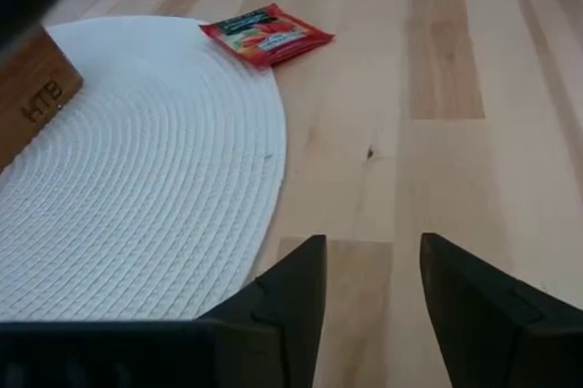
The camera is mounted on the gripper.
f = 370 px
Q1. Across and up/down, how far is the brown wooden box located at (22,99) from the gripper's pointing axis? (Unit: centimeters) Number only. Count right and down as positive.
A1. -19.4, -3.2

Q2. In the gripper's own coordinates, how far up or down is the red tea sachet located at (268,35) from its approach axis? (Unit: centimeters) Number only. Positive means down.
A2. -6.8

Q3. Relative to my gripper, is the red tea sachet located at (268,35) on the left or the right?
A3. left

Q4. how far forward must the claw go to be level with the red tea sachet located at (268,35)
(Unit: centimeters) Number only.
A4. 17.5

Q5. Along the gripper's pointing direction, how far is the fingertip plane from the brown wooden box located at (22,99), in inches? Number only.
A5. 4.6

